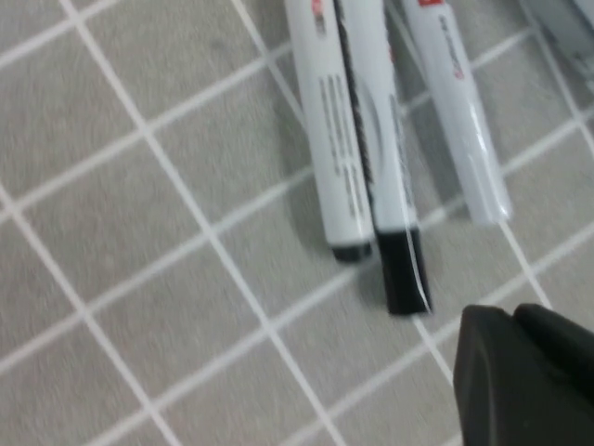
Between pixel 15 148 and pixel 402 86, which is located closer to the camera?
pixel 15 148

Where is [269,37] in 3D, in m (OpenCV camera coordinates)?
(-0.007, -0.067, 0.195)

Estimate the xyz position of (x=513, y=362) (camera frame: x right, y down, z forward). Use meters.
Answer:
(0.034, 0.020, 0.088)

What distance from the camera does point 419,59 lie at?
203 mm

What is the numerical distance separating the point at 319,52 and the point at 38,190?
0.336 ft

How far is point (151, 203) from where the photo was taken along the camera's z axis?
190 mm

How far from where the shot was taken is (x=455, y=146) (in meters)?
0.20

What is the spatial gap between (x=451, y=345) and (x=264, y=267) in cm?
7.9

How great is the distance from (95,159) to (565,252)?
0.18 meters

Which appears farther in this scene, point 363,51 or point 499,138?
point 499,138

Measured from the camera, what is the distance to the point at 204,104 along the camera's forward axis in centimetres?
19.2

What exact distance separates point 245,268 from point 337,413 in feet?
0.21

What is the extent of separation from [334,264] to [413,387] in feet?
0.19

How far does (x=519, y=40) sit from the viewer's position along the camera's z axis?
212 mm

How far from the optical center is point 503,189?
0.20m

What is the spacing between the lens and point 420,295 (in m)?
0.20

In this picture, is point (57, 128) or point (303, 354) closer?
point (57, 128)

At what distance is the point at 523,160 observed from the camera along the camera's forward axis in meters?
0.22

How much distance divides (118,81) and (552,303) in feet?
0.59

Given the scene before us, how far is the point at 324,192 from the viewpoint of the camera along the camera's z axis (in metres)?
0.19

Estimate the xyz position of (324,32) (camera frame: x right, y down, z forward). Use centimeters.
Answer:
(1.1, -6.6, 18.8)
